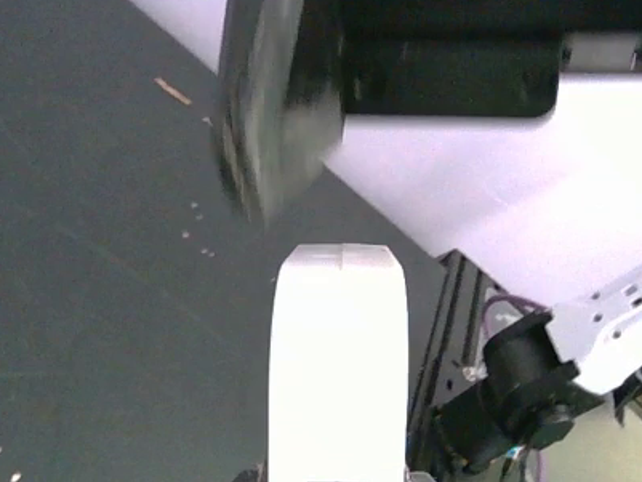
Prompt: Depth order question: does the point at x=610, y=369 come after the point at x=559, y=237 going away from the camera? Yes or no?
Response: No.

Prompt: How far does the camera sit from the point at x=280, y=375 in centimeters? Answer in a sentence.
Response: The distance from the camera to the point at x=280, y=375 is 7.2 centimeters.

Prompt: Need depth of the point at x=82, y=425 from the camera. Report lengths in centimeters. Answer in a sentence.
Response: The point at x=82, y=425 lies at roughly 36.8 centimeters from the camera.

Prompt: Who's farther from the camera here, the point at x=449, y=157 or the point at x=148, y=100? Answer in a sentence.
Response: Comparing how far the point at x=449, y=157 and the point at x=148, y=100 are from the camera, the farther is the point at x=449, y=157.

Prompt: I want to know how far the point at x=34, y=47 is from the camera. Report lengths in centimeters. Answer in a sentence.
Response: Measured from the camera, the point at x=34, y=47 is 57.7 centimeters away.

